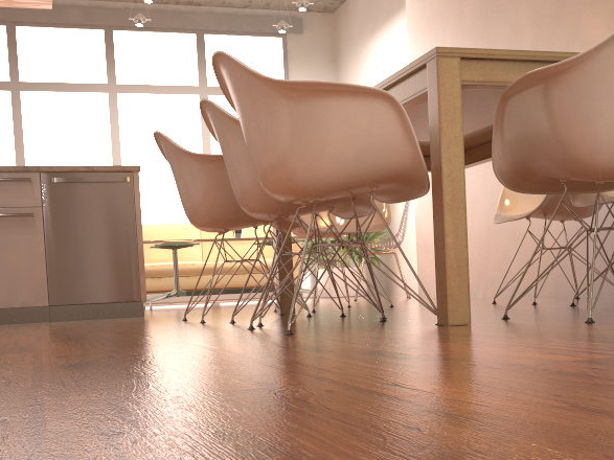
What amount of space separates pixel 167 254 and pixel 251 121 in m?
6.73

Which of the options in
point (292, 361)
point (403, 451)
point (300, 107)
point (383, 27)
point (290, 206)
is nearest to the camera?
point (403, 451)

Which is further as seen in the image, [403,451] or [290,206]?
[290,206]

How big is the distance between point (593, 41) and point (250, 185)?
94.8 inches

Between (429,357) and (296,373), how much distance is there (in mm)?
303

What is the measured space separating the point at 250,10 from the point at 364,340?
372 inches

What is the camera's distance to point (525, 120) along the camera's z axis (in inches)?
111

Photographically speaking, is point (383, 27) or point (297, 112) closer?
point (297, 112)

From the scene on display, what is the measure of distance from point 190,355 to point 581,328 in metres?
0.97

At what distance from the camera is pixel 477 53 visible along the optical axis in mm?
2773

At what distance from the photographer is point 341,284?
9.61 m

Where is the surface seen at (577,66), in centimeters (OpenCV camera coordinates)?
(75, -45, 259)

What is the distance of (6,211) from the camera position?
541 centimetres

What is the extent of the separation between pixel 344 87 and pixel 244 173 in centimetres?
89

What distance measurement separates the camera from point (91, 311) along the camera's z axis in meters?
5.50

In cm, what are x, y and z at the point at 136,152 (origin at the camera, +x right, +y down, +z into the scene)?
(-192, -86, 1074)

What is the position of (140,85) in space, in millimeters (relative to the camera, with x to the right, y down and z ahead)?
(-1860, -1606, 10802)

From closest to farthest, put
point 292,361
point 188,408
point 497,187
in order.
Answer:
point 188,408 → point 292,361 → point 497,187

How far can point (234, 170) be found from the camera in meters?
3.56

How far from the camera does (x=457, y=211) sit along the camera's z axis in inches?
107

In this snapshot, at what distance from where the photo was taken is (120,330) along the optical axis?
3580 millimetres

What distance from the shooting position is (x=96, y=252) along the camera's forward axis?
18.1ft

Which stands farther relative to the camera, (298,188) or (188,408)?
(298,188)
